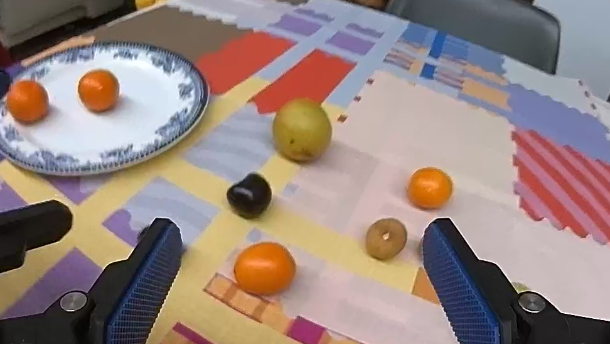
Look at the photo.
Prompt: Hauling the partly hidden orange at (99, 87) over to the yellow-green fruit at (301, 127), which side of the partly hidden orange at (99, 87) is the trailing side, right or left?
Options: right | left
Response: left

Prompt: Which direction, right or left, must x grow across the image so that the partly hidden orange at (99, 87) gets a larger x than the yellow-green fruit at (301, 127)?
Options: right | left
Response: left

